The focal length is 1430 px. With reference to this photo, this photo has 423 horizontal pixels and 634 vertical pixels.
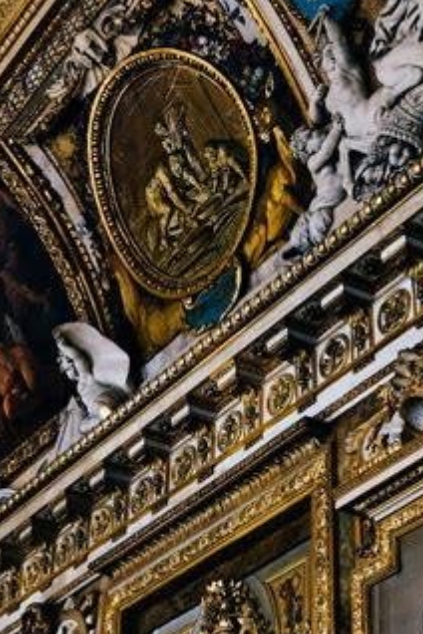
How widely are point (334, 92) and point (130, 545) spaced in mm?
3271

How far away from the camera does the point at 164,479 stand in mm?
9689

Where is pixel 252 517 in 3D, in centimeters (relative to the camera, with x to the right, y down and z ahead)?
(24, 119, 844)

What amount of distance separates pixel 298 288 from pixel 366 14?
182 cm

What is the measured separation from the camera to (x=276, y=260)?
9400 millimetres

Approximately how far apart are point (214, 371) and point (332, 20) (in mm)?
2351

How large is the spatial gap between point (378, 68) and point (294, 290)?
4.64ft

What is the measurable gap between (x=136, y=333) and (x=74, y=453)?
108cm

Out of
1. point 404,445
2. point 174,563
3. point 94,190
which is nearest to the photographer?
point 404,445

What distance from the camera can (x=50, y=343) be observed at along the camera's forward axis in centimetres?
1181

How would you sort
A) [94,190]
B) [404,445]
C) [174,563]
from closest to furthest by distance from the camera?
[404,445] → [174,563] → [94,190]

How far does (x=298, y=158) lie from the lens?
928 cm

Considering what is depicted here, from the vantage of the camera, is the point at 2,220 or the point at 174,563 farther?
the point at 2,220

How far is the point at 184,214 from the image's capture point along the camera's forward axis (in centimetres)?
1042

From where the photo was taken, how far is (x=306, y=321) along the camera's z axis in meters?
8.48

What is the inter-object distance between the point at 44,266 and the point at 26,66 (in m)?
1.63

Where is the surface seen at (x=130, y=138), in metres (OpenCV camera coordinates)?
(-0.62, -1.36, 10.89)

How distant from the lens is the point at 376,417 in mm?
7745

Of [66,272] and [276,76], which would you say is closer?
[276,76]

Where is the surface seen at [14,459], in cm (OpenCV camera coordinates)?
(-167, 121, 1213)

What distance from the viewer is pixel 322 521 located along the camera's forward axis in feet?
25.5

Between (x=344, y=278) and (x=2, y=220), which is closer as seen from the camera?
(x=344, y=278)

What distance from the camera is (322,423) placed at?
26.7 ft
